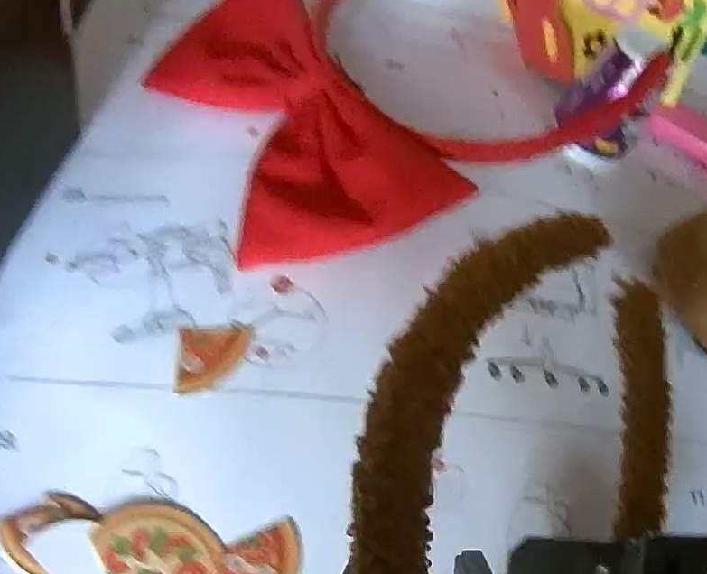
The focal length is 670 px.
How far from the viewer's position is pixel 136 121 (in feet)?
0.959

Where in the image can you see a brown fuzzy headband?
[396,409]

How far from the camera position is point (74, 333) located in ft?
0.769

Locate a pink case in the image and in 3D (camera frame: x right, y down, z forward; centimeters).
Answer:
(704, 147), at (19.5, -8.6, 34.2)

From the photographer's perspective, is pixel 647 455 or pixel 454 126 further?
pixel 454 126

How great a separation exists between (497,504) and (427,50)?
23.8 cm

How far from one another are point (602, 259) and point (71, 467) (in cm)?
23.4

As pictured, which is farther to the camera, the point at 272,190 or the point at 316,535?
the point at 272,190

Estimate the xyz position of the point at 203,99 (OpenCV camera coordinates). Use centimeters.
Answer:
(-6.7, -8.4, 28.8)

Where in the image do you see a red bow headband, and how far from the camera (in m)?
(325, 154), 0.259 m

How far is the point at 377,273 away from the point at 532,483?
97 millimetres

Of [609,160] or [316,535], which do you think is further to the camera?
[609,160]

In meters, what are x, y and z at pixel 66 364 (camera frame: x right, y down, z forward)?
(-0.104, 0.024, 0.227)

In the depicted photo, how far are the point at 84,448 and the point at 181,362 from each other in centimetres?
4.5

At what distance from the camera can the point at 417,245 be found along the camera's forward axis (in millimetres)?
270

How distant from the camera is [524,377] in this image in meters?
0.247

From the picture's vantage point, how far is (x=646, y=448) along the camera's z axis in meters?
0.185

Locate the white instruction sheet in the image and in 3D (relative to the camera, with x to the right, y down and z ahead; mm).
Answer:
[215, 426], at (-46, 45, 218)

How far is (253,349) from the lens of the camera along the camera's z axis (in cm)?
23.5

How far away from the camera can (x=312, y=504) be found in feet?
0.679

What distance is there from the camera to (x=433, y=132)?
30.9cm
